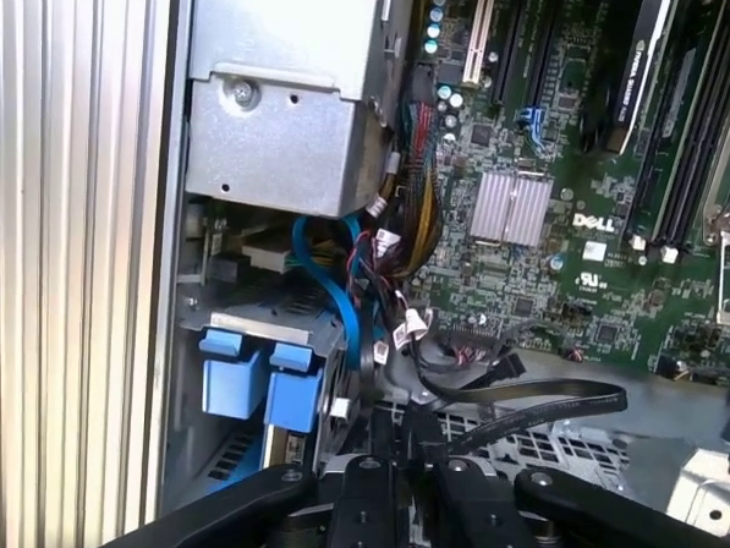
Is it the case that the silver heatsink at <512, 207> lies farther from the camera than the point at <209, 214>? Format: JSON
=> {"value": true}
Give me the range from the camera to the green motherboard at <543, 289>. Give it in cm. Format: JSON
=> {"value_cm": 32.2}
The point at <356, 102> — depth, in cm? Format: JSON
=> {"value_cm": 17.6}
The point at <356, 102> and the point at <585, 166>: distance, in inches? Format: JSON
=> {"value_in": 7.4}
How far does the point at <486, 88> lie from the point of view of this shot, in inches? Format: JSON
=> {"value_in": 11.8}
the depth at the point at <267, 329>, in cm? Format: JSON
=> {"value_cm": 20.7}
